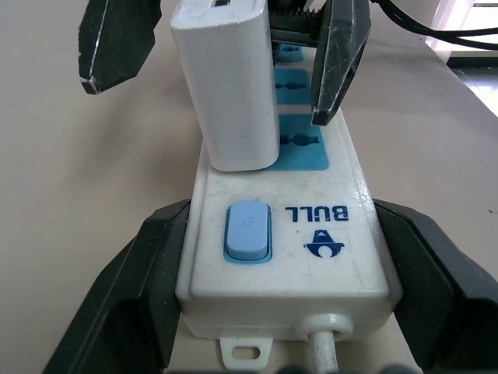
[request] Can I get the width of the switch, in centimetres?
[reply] 1.3 cm.
